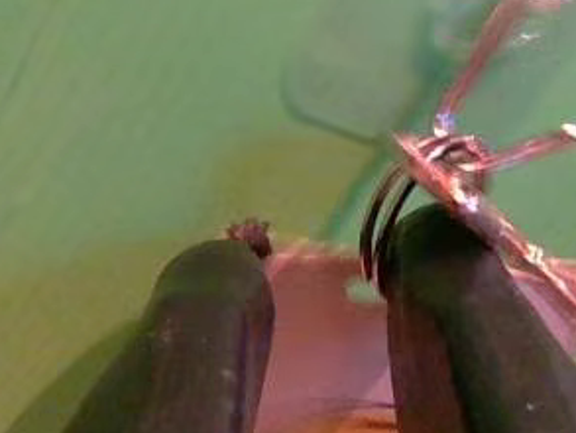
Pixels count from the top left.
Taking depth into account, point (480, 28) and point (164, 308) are 0.064 meters apart.
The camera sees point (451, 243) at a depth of 0.099 meters.
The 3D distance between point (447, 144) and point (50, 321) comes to 0.064 meters.
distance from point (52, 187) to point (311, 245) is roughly 0.043 meters
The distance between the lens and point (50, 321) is 0.105 meters.
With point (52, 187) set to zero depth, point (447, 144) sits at 0.030 meters.
